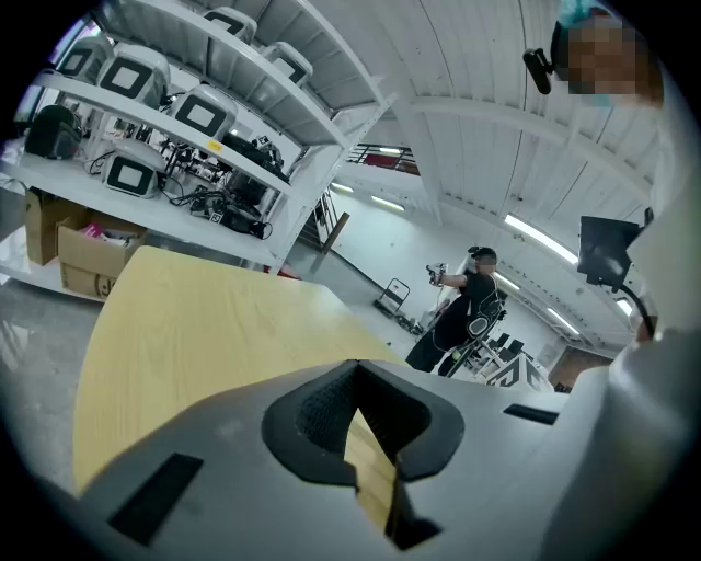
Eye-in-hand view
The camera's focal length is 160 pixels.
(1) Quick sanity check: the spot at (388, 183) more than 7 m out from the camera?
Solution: nope
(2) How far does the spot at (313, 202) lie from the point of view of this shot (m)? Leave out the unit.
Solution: 0.943
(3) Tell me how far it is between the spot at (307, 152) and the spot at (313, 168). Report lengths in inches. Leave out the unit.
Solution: 12.2
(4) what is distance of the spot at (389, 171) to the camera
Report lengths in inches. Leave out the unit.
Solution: 153.4
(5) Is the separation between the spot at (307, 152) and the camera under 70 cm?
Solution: nope
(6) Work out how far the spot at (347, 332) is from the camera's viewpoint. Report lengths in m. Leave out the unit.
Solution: 0.437
